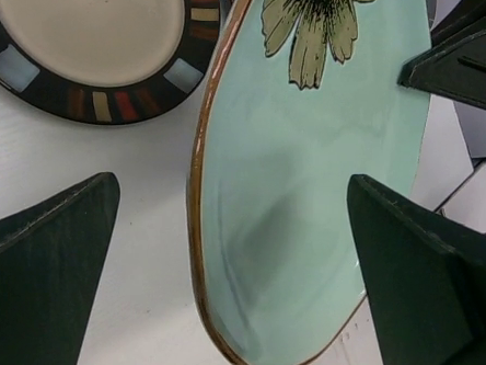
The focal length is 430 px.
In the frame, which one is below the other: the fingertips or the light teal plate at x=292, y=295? The light teal plate at x=292, y=295 appears below the fingertips in the frame.
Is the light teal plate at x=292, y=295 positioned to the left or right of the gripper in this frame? Should be right.
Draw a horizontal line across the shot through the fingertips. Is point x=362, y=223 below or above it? Point x=362, y=223 appears below the fingertips in the shot.
